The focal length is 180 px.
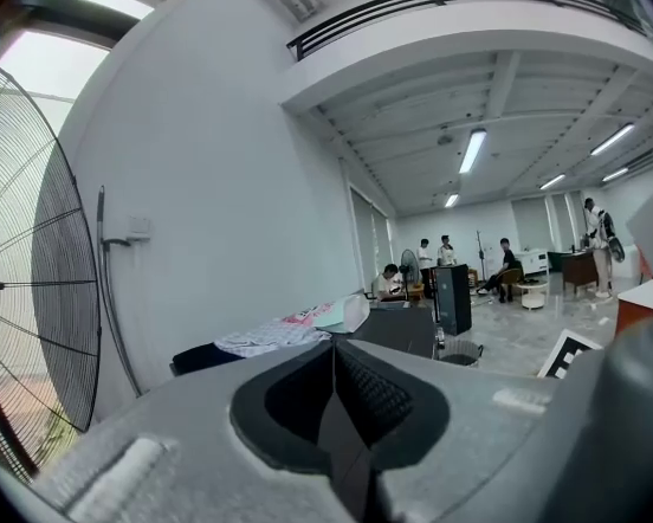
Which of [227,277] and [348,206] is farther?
[348,206]

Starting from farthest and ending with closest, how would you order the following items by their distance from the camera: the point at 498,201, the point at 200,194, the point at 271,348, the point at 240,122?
1. the point at 498,201
2. the point at 240,122
3. the point at 200,194
4. the point at 271,348

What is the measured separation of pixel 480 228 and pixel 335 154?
4393 mm

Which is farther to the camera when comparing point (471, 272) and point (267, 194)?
point (471, 272)

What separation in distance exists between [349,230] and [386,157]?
1.482 m

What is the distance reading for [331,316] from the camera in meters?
0.466

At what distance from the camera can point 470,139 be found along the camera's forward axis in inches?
57.96

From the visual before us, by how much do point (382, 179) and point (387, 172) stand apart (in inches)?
10.67

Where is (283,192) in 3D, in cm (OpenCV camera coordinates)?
(-29.0, -45.8, 112.2)

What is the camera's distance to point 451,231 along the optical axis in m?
4.101

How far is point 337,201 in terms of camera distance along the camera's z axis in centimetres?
186.9

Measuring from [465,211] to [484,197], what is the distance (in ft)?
2.287

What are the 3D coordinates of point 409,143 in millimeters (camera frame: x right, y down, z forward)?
(1184, -1682, 2097)

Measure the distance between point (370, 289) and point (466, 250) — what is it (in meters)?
3.131

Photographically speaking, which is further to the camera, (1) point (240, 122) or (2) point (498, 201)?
(2) point (498, 201)

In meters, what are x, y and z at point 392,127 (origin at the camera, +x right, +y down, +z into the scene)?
(0.793, -1.644, 1.768)

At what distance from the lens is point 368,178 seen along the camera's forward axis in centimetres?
284.2

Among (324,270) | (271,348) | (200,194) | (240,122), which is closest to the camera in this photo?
(271,348)

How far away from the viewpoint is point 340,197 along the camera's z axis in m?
1.940

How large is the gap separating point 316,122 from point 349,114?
1.384ft

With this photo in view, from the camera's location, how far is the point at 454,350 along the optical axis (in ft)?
4.169

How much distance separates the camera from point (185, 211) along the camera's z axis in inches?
23.29

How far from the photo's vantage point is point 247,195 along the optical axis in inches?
34.26
